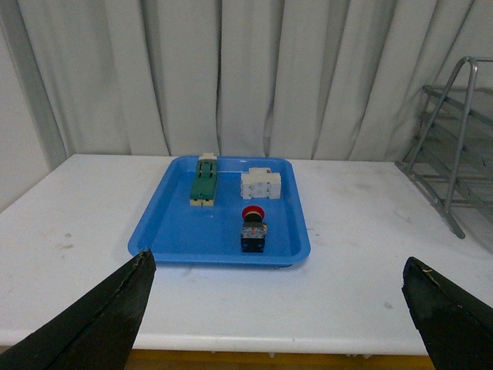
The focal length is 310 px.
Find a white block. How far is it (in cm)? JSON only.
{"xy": [261, 185], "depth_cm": 57.7}
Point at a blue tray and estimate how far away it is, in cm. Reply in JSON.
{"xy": [166, 231], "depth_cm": 50.6}
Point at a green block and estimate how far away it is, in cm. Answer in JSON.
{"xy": [205, 181], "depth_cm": 59.0}
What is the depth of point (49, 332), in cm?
6.5
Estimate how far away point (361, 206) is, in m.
0.582
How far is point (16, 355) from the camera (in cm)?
6.0
